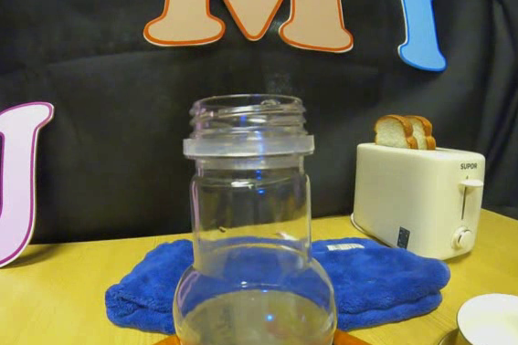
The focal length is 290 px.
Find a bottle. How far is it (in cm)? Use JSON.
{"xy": [255, 314], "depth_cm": 8.3}
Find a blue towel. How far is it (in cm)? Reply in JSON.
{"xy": [389, 282], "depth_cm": 24.2}
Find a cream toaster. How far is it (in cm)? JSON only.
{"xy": [417, 184], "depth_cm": 31.1}
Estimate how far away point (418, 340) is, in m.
0.199
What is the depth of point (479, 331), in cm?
13.9
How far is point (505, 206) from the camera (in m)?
0.641
